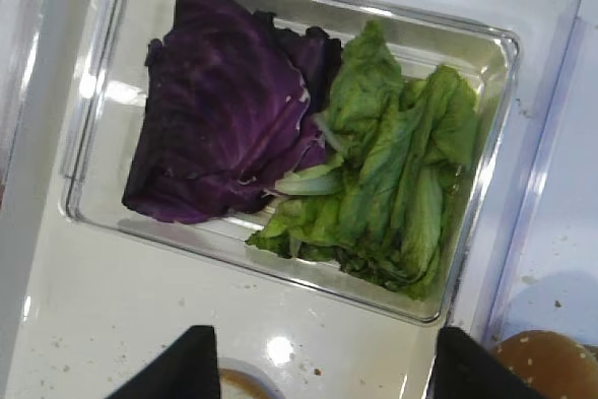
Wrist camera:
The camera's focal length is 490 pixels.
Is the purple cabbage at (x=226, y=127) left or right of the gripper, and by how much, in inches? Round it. 2 to the left
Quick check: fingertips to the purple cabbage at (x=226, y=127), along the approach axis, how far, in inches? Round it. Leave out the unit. 6
